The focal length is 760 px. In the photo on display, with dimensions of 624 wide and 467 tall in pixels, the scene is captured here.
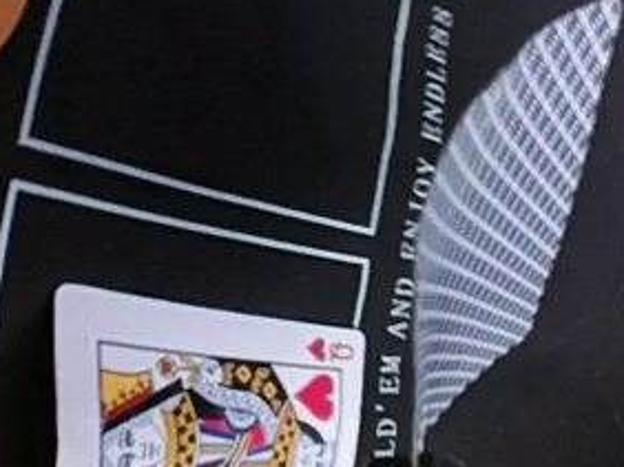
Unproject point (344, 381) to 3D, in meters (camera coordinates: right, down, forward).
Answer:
(0.007, 0.037, 0.185)

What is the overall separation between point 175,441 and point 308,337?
0.044 metres

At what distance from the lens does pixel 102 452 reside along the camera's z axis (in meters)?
0.135

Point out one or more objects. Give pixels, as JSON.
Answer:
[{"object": "lattice-backed playing card", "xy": [518, 182]}]

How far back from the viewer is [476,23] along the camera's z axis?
0.218 metres

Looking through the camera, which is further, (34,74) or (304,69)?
(304,69)

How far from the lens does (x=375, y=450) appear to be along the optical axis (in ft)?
0.647

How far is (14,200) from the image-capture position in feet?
0.421

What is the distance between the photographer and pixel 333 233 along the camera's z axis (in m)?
0.183

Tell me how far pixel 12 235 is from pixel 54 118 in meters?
0.023

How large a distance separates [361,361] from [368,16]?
0.288ft

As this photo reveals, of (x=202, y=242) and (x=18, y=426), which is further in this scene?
(x=202, y=242)

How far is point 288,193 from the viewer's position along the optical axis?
17.3 centimetres

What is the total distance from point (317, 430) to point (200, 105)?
0.081 metres

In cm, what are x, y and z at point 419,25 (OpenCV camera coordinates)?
(2.9, -5.7, 20.0)

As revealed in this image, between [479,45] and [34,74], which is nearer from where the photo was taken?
[34,74]

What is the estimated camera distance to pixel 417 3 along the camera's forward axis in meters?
0.199

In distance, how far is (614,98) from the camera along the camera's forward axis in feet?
0.932
